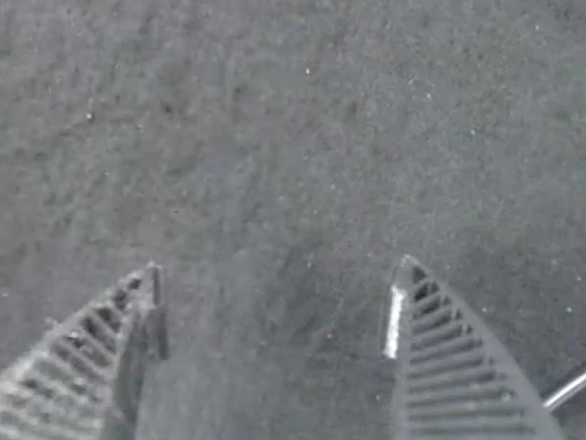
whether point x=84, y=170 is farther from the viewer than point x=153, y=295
Yes.
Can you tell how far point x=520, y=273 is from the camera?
That's 6.6 inches.
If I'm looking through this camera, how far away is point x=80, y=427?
It's 3.5 inches away.
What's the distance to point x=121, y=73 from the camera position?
I'd say 6.6 inches.
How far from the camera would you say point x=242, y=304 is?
6.4 inches, roughly.
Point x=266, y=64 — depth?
Roughly 6.7 inches.
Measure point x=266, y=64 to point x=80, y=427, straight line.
It comes to 4.3 inches.
